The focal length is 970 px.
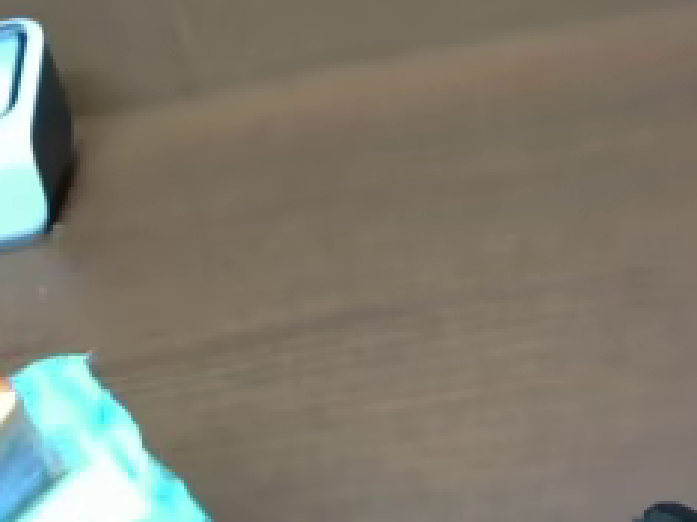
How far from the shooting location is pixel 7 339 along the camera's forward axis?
0.439m

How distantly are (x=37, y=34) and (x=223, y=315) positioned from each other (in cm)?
23.2

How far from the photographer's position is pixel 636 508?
1.002 feet

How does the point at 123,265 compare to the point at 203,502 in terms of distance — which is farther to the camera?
the point at 123,265

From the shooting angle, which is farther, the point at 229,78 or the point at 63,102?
the point at 229,78

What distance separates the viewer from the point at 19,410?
18.6cm

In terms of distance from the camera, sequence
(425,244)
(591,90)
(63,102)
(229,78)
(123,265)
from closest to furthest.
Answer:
(425,244) < (123,265) < (591,90) < (63,102) < (229,78)

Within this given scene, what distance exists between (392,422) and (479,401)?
3.0cm

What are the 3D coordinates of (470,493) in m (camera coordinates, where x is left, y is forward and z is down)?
(-0.036, 0.319, 0.072)

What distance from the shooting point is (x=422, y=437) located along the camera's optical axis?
13.48 inches

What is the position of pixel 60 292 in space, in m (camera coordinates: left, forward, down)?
(0.142, 0.461, 0.016)

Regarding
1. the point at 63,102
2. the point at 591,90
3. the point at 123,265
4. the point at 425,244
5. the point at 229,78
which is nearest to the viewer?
the point at 425,244

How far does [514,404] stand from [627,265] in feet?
0.281

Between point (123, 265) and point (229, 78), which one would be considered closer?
point (123, 265)

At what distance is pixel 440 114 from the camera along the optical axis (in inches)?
20.95

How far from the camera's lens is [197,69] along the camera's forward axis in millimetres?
623

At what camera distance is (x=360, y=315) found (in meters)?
0.402

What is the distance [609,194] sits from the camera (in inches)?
17.30

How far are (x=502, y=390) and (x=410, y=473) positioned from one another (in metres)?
0.048

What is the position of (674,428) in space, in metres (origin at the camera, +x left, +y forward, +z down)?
(-0.099, 0.327, 0.051)

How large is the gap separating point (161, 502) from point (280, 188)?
314 millimetres

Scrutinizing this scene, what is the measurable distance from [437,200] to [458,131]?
0.065 m

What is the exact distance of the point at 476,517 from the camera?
0.311m
